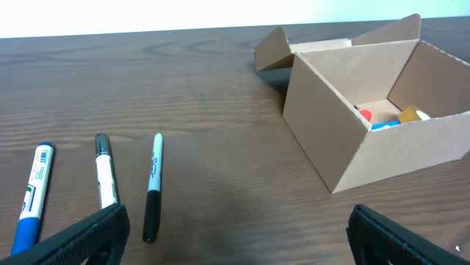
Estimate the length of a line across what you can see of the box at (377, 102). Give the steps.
Actual size ≈ 17.0 cm
Edges: (370, 44), (387, 177)
Size in the image = √((387 - 370)² + (177 - 44)²) = 134 px
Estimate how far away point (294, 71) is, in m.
0.287
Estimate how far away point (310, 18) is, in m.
0.628
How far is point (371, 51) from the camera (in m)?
0.312
